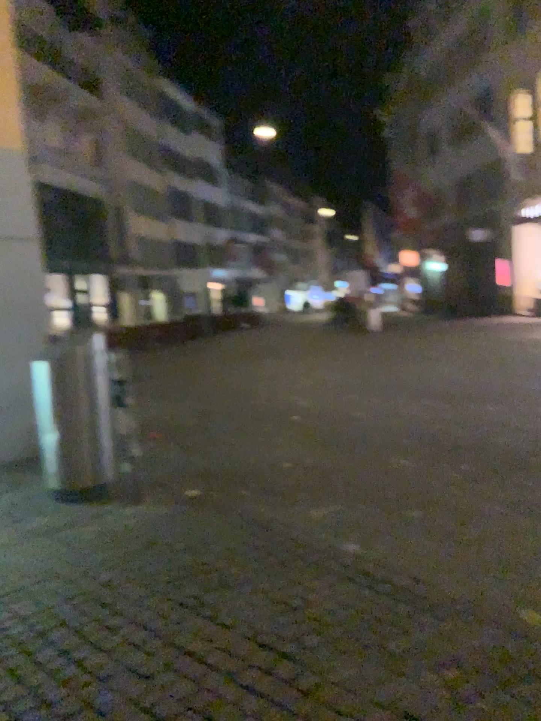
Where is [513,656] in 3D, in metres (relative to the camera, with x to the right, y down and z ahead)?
(0.96, 1.19, 2.39)

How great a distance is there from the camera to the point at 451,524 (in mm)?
3641

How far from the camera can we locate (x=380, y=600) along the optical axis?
2.87 meters

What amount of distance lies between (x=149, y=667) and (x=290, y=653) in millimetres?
579

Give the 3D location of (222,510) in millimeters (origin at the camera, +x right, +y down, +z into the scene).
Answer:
(-319, 1076, 4168)

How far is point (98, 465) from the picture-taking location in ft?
15.2

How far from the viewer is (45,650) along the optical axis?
2682mm

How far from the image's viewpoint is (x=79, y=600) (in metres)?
3.08

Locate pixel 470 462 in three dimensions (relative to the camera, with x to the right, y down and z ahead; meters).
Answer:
(1.57, 0.85, 4.76)

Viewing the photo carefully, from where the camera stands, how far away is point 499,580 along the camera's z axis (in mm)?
2965

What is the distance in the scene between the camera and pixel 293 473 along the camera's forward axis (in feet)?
15.8

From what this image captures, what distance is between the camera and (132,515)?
416 centimetres

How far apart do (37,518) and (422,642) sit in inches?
113

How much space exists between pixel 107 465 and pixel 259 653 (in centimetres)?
250

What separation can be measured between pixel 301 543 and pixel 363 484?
1.03m

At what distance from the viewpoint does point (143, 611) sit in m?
2.92
